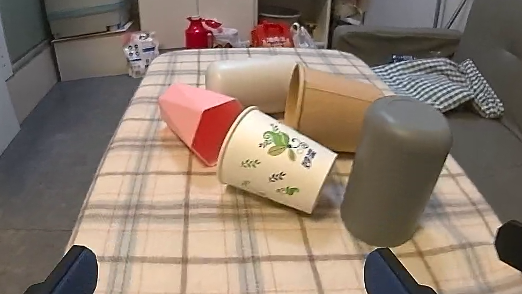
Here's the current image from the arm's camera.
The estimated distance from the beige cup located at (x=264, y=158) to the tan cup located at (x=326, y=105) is 9.0 cm.
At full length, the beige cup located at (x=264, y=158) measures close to 8.3 cm.
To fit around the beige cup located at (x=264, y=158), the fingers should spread 5.7 cm.
